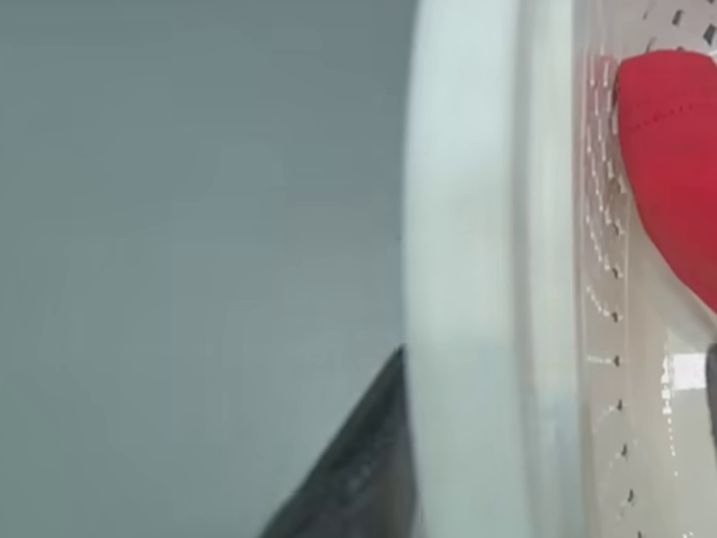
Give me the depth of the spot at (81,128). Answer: approx. 28.1 centimetres
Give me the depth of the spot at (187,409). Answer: approx. 25.9 centimetres
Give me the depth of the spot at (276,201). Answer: approx. 26.3 centimetres
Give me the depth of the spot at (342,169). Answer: approx. 25.9 centimetres
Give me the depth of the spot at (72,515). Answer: approx. 26.2 centimetres
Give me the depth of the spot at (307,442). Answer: approx. 24.8 centimetres
